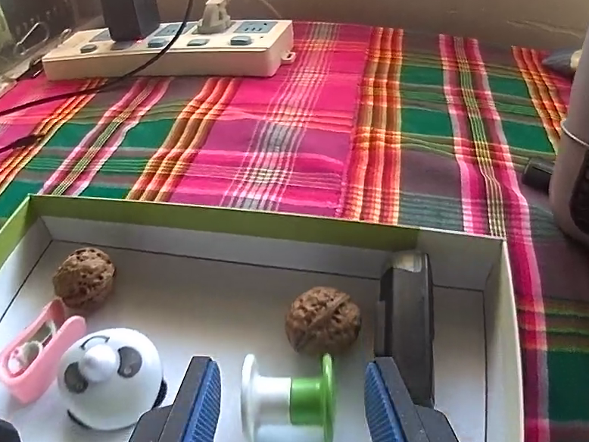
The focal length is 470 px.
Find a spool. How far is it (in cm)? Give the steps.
Pixel: (268, 399)
Edges: (241, 401), (334, 401)
Apparent size = 334 - 241 = 93 px
Real size ≈ 3.1 cm
Depth = focal length * real size / apparent size = 470 * 3.1 / 93 = 15.7 cm
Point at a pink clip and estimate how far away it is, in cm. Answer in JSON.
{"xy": [28, 362], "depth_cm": 18.2}
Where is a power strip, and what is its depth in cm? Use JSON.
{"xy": [251, 47], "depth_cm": 35.5}
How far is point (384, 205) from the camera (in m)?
0.251
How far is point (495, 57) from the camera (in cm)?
38.4
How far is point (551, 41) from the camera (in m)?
0.431
